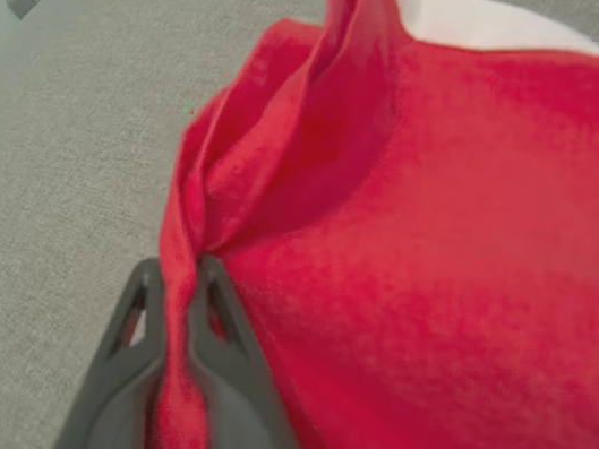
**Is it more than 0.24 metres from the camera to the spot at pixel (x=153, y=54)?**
yep

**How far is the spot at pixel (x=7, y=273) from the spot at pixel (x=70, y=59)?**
0.173 metres

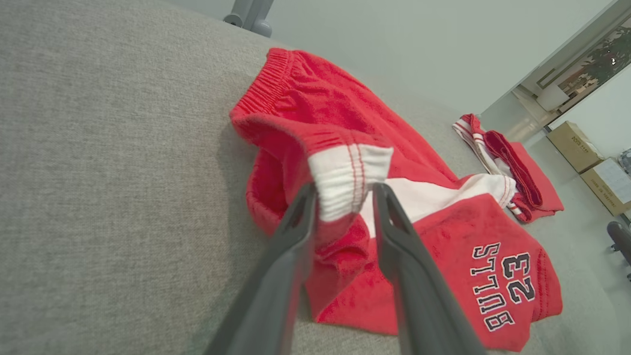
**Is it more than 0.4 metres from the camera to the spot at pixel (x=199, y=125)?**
nope

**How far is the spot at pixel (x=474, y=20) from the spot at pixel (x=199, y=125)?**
0.826 metres

